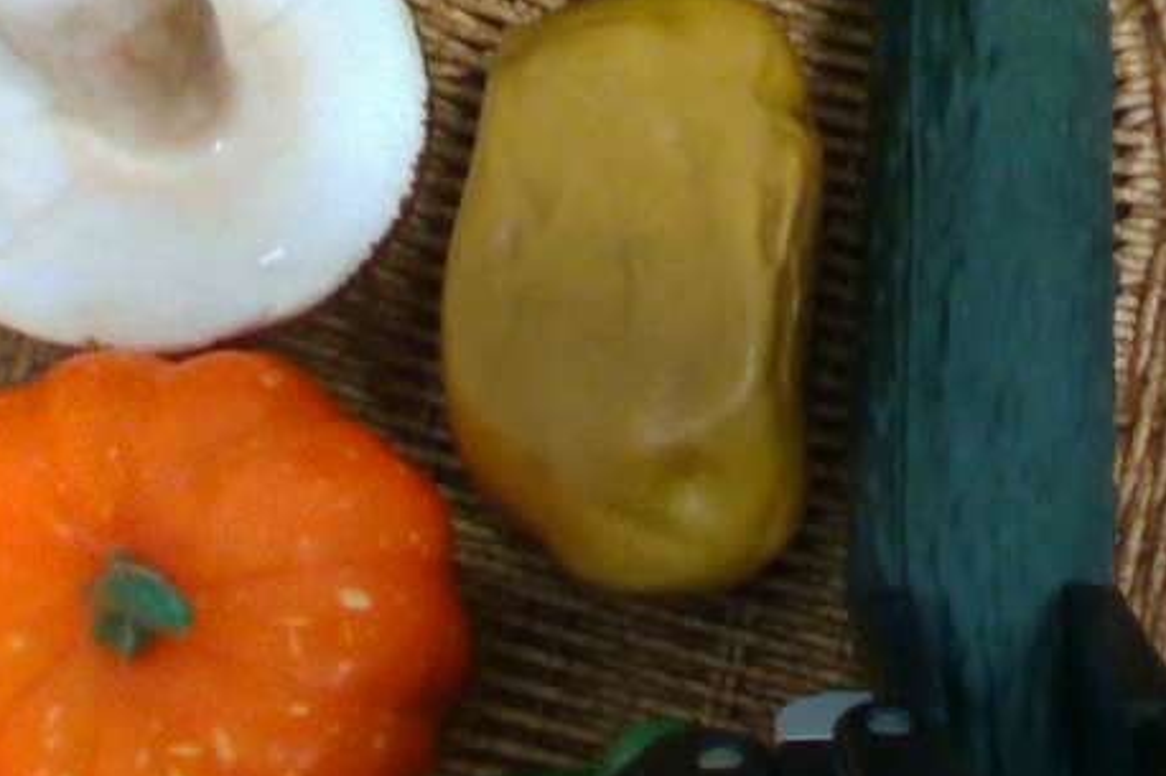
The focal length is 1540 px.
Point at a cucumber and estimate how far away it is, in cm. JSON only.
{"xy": [986, 377], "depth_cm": 21.0}
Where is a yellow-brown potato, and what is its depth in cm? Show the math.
Position in the image: (632, 286)
Edge pixels: (445, 277), (809, 295)
Apparent span = sqrt((809 - 445)**2 + (295 - 277)**2) = 364 px
Physical span ~ 5.2 cm
Depth = focal length * physical span / apparent span = 1540 * 5.2 / 364 = 22.0 cm
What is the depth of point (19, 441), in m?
0.214
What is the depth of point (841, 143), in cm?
26.9
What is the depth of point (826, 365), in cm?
26.6
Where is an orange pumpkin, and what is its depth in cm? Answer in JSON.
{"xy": [171, 604], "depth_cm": 18.8}
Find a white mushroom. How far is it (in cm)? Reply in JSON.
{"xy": [171, 113], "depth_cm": 22.2}
